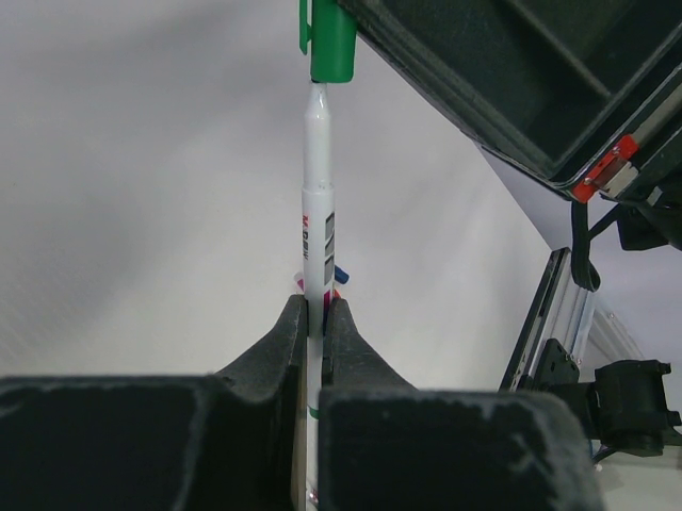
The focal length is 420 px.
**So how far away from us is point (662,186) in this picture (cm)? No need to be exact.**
15 centimetres

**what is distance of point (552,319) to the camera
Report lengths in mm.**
592 millimetres

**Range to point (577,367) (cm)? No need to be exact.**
58 centimetres

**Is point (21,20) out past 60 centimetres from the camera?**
Nope

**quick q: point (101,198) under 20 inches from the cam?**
Yep

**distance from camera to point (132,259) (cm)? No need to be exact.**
30 centimetres

